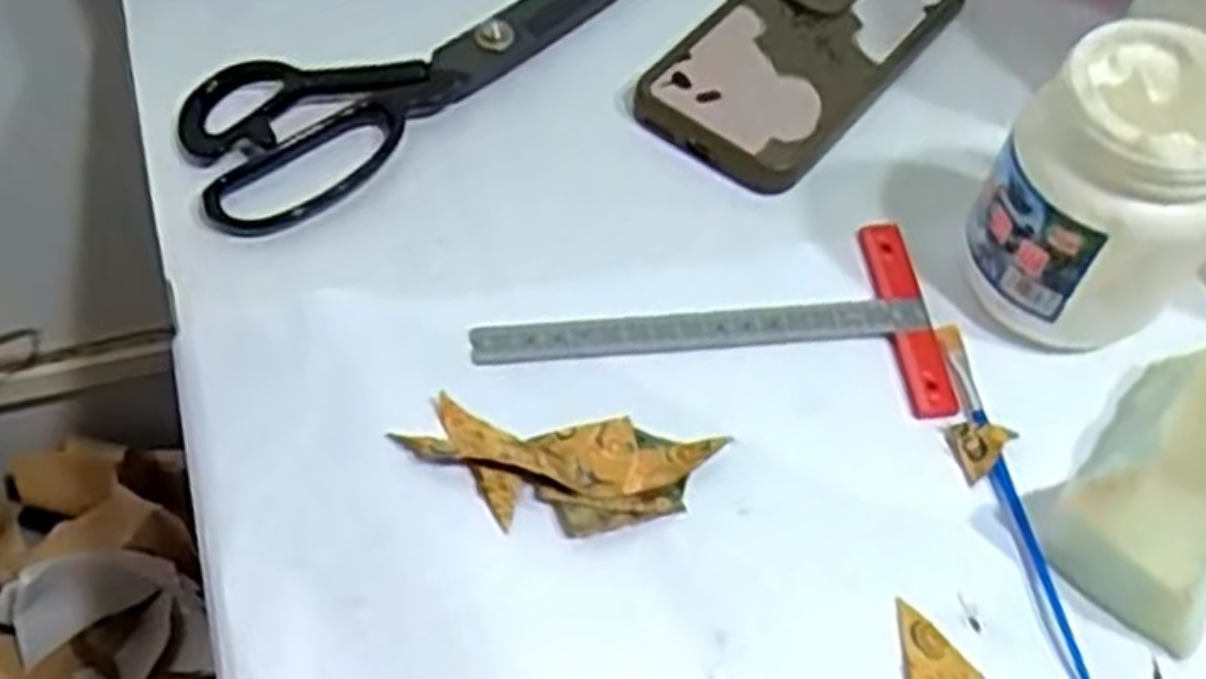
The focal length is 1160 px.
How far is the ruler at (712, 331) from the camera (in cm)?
42.2
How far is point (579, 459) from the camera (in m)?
0.379
